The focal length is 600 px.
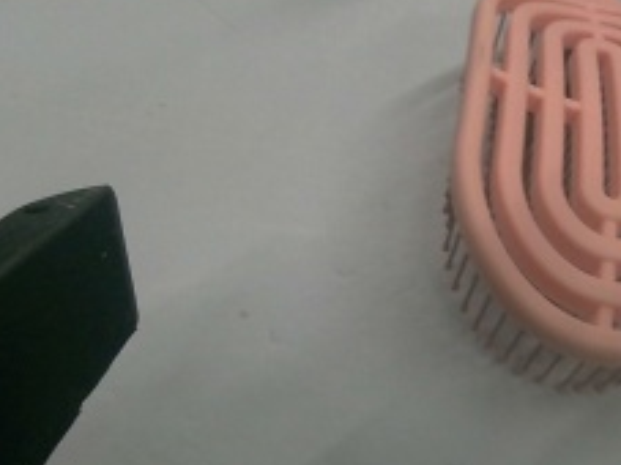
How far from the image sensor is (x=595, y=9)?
0.556 ft

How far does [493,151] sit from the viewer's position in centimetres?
12.7

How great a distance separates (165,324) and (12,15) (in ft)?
0.497

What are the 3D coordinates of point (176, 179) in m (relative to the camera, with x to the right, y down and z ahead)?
(-0.038, -0.016, 0.182)

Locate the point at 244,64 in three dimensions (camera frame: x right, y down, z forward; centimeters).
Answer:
(-2.2, -5.8, 21.0)

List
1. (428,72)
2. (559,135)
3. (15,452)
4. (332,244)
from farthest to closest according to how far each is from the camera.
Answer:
(428,72)
(332,244)
(559,135)
(15,452)

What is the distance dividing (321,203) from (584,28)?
0.089m

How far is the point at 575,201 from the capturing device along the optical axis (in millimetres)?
124

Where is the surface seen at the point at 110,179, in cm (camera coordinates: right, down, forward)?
(-5.7, -1.5, 18.4)

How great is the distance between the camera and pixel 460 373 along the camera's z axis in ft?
0.450

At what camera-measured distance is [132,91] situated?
20.6cm

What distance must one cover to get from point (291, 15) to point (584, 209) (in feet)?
0.472

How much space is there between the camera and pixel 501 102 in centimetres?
13.4

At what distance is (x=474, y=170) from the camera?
121 millimetres

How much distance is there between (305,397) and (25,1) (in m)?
0.193

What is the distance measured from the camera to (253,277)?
159mm

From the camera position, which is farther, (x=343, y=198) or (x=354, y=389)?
(x=343, y=198)

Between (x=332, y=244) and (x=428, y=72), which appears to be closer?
(x=332, y=244)

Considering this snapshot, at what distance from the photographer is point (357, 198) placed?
17.1 centimetres

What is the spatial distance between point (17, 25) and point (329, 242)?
0.151m

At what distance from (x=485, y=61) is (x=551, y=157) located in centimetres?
3.0

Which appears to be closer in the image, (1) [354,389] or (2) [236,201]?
(1) [354,389]

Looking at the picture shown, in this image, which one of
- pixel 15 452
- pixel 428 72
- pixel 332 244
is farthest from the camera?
pixel 428 72
